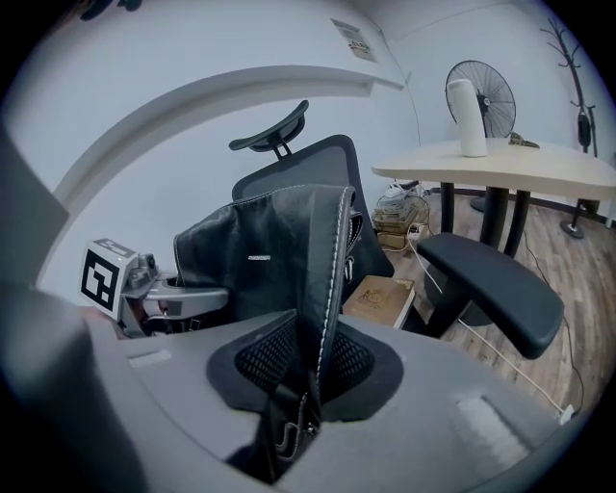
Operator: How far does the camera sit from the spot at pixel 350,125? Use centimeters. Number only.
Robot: 92.0
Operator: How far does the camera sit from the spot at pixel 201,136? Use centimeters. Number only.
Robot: 53.7
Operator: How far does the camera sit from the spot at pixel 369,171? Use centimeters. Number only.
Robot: 110.7
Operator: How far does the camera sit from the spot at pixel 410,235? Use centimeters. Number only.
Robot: 95.2
